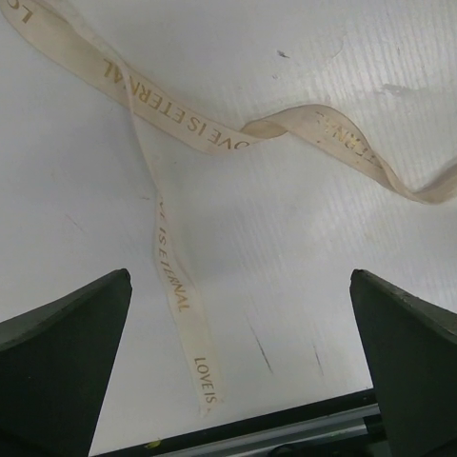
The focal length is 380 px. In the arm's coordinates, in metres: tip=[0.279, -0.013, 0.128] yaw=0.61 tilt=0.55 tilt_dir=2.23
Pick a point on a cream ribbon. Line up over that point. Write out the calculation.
Cream ribbon: pixel (49, 24)
Spot straight below the gripper: (245, 203)
Error right in the picture ≈ -0.115 m
Error up in the picture ≈ 0.111 m
Picture right, in the arm's axes = (cos(yaw), sin(yaw)) = (cos(0.61), sin(0.61)) = (0.820, 0.573)
Picture up, in the arm's axes = (-sin(yaw), cos(yaw)) = (-0.573, 0.820)
Move = error right × picture right + error up × picture up = -0.115 × (0.820, 0.573) + 0.111 × (-0.573, 0.820) = (-0.158, 0.025) m
New position = tip + move = (0.279, -0.013) + (-0.158, 0.025) = (0.121, 0.012) m
Distance to move = √((-0.158)² + 0.025²) = 0.160 m
Lined up before moving (within 0.02 m)? 0.160 ≥ 0.02, so no
